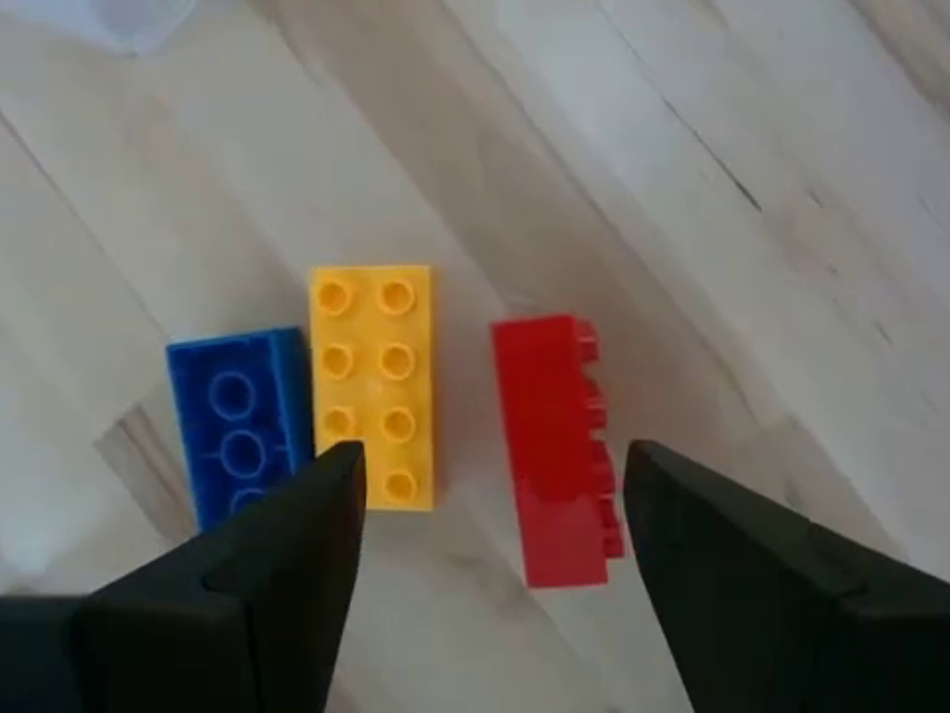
remaining stroke from the gripper tips to the red block @ 545,347 (inches):
1.5
the blue block @ 242,373 side relative to gripper (left/right):
left
gripper advance to level with the yellow block @ 371,300 (inches):
2.4
end effector aim correction toward the red block @ 545,347 (inches):
0.5 right; 0.3 up
